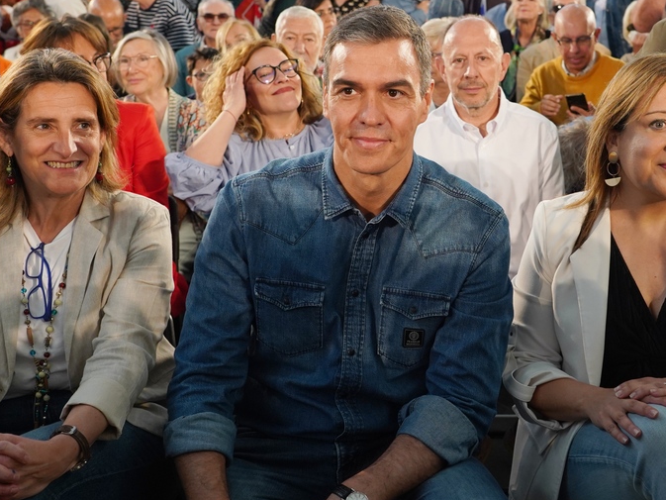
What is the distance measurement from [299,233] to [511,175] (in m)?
1.61

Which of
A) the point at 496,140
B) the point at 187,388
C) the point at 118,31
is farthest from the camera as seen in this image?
the point at 118,31

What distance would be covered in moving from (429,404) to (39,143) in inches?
43.0

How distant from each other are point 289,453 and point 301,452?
0.08ft

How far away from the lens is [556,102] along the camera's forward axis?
4838 mm

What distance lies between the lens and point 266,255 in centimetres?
222

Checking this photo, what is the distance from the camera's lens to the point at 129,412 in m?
2.30

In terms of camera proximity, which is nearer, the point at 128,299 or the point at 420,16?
the point at 128,299

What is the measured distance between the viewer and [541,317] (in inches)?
93.8

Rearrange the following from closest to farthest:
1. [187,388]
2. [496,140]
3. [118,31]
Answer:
1. [187,388]
2. [496,140]
3. [118,31]

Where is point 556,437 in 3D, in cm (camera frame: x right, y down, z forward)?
(49, 41, 226)

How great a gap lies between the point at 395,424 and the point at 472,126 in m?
1.77

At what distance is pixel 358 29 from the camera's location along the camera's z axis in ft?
7.07

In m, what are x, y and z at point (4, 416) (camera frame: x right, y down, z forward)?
(-0.74, 0.38, 2.41)

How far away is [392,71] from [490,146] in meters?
1.60

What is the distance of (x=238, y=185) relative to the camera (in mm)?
2260

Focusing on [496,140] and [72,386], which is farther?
[496,140]

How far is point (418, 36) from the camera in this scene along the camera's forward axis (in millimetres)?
2207

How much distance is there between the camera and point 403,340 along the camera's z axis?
2.19m

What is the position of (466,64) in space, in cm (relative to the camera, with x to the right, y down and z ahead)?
(49, -68, 379)

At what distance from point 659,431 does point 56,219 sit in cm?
146

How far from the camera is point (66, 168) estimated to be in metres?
2.44

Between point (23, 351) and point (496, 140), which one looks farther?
point (496, 140)
